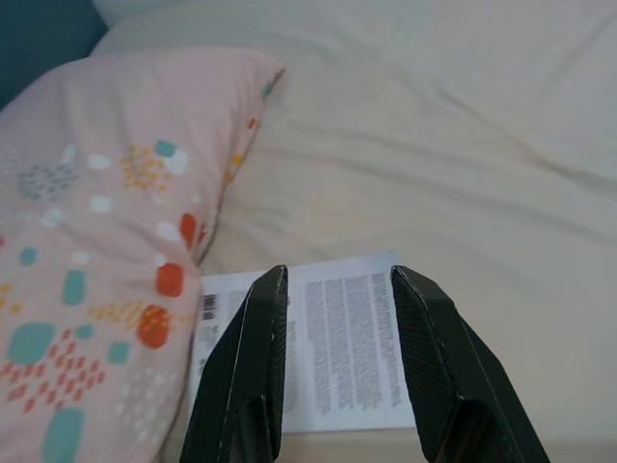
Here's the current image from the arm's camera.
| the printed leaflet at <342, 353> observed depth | 34.1 centimeters |
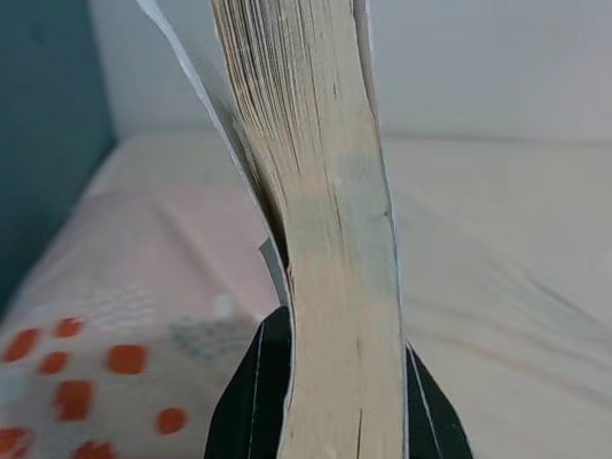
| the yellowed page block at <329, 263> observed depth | 8.2 centimeters |
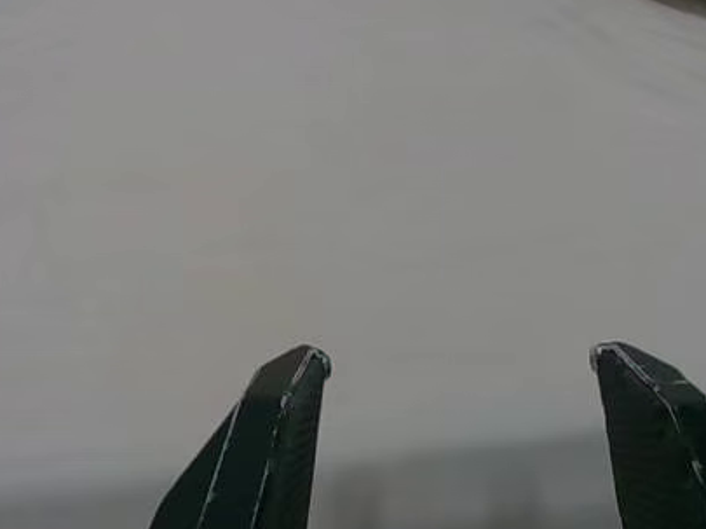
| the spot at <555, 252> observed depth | 27.4 centimeters |
